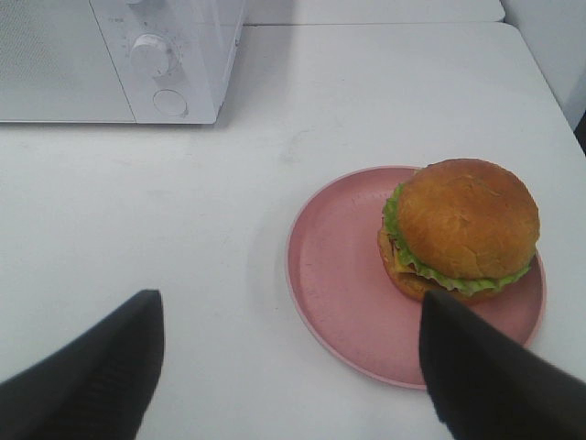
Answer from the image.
How much further along its pointing direction must the tool tip go to reach the level of the burger seen at <462, 230>? Don't use digits.
=> nineteen centimetres
How far away from the fingertips is the round pink plate seen at <334, 276>? Don't use digits.
=> twenty-nine centimetres
How far to the side of the end effector does the burger seen at <462, 230> lie? Don't use digits.
=> right: twelve centimetres
